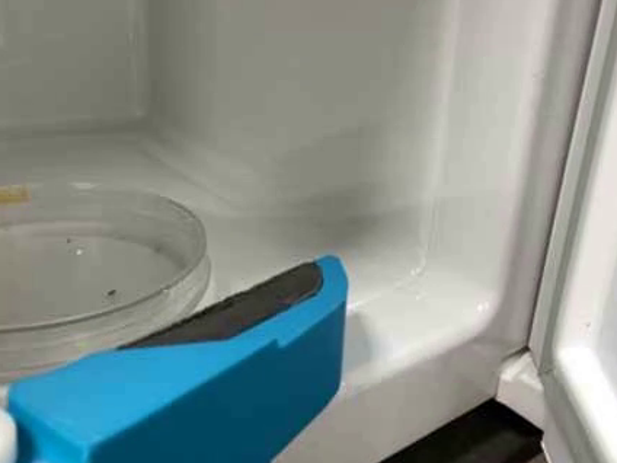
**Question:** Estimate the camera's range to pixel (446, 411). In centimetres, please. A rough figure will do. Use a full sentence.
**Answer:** The distance from the camera to pixel (446, 411) is 19 centimetres.

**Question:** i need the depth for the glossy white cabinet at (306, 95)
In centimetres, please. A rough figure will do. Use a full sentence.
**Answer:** From the lens, the glossy white cabinet at (306, 95) is about 24 centimetres away.

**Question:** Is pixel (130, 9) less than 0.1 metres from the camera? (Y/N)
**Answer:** N

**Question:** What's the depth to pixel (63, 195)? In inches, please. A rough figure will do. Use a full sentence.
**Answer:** Looking through the camera, pixel (63, 195) is about 8 inches away.

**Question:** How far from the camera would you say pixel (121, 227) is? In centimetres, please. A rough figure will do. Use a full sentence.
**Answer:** Pixel (121, 227) appears at a camera distance of 21 centimetres.

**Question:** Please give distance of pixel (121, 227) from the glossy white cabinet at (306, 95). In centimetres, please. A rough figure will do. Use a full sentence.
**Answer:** The distance of pixel (121, 227) from the glossy white cabinet at (306, 95) is about 8 centimetres.

